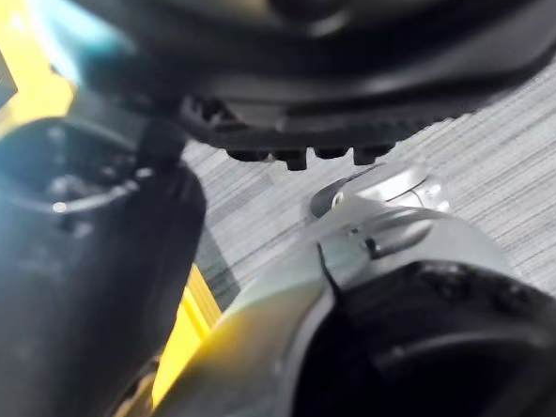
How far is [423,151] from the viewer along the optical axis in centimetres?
57.8

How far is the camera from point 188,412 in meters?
0.08

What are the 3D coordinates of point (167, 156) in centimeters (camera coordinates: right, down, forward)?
(-1.9, -0.9, 5.1)

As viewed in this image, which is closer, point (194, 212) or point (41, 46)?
point (194, 212)

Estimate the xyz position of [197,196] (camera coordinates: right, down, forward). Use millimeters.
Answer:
(-18, -3, 67)

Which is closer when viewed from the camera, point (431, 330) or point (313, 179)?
point (431, 330)

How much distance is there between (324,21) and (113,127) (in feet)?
0.12

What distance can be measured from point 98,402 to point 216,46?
56mm

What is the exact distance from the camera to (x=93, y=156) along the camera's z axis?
0.04m

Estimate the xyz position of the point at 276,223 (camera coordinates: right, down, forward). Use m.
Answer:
(-0.002, 0.038, 0.658)

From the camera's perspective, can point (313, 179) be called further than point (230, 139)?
Yes

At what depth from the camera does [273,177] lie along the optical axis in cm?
65.6

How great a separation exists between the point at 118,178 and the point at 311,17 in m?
0.04

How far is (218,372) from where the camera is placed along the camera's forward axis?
0.279 feet

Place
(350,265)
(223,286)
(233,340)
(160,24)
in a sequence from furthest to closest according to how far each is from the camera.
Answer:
(223,286) → (350,265) → (233,340) → (160,24)

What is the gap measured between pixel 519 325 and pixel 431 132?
58.7 cm

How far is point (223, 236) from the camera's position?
692mm

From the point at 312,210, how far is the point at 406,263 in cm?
51.9

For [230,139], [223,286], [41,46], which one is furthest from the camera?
[223,286]

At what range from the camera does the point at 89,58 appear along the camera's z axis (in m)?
0.04

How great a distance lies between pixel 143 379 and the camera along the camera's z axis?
0.212 feet

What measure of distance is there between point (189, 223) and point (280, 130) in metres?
0.03

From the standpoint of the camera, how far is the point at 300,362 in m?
0.08
